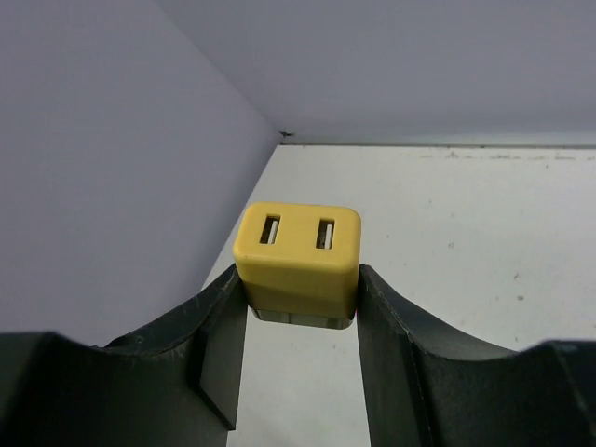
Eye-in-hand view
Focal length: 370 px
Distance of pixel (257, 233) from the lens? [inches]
4.6in
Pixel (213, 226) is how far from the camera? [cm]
81.0cm
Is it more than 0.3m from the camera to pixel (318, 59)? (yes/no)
yes
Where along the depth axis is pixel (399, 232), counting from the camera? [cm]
55.1cm
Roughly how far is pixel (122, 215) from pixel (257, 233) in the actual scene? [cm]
63.8cm
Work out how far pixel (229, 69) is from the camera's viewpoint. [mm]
726mm
